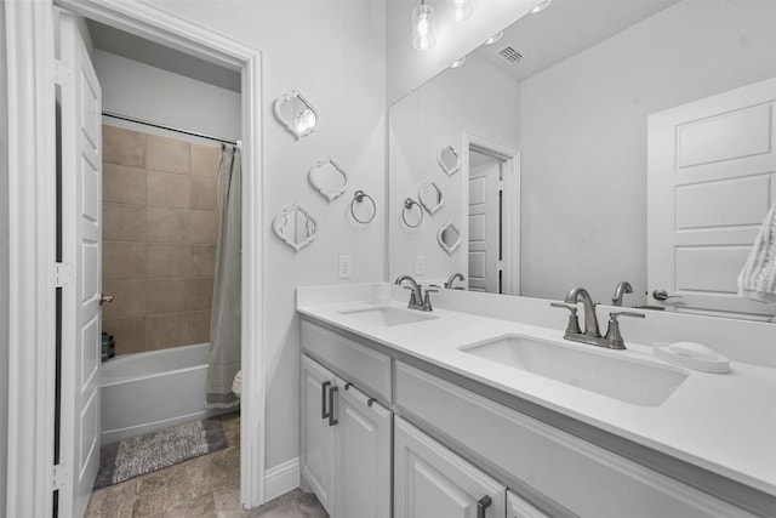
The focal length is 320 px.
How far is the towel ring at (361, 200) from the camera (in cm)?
172.5
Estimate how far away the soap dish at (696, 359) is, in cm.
69.7
